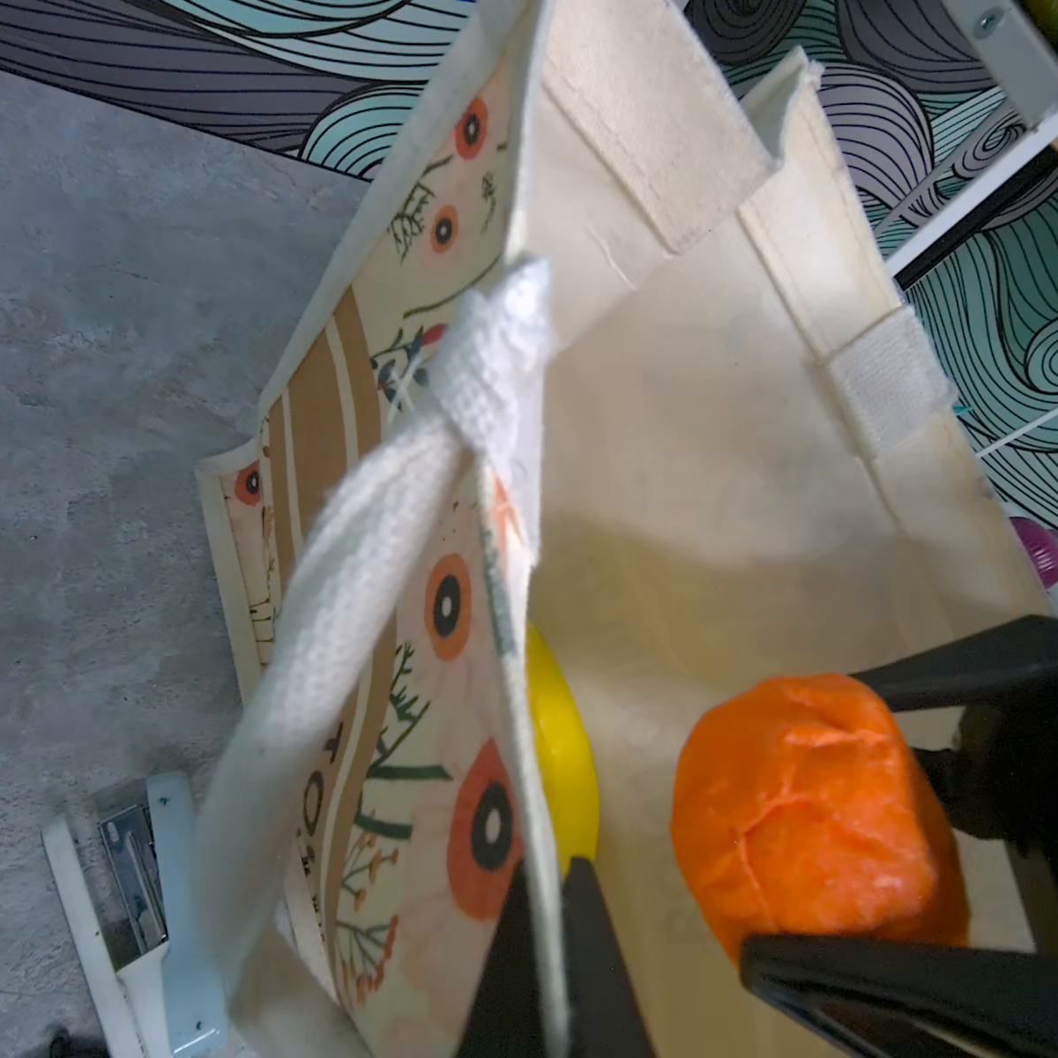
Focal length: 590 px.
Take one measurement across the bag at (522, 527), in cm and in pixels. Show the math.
Actual size ≈ 36.6 cm
Edges: (207, 525), (1012, 531)
Apparent size = √((1012 - 207)² + (531 - 525)²) = 805 px
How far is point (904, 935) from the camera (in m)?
0.122
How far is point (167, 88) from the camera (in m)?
0.428
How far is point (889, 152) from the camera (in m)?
0.657
